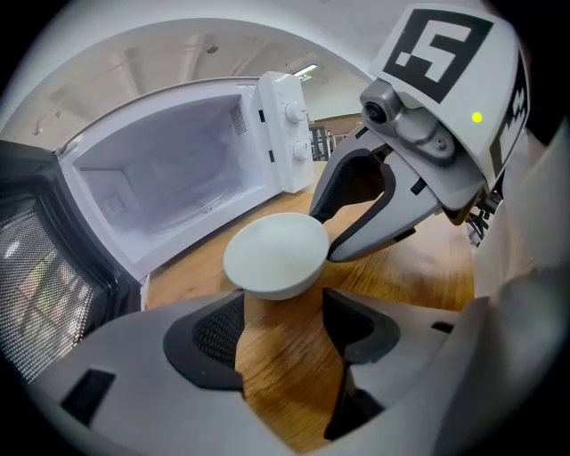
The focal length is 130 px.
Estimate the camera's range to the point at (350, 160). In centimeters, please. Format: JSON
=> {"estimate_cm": 10.9}
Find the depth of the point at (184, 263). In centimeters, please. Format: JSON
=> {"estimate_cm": 19.3}
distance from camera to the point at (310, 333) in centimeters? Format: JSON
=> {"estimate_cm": 9.3}
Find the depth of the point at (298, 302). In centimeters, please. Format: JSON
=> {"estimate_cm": 11.8}
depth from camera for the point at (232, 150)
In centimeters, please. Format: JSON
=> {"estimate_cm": 28.7}
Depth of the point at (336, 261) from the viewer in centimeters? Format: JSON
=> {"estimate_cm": 11.1}
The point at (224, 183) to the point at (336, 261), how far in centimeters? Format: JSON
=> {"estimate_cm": 36.7}
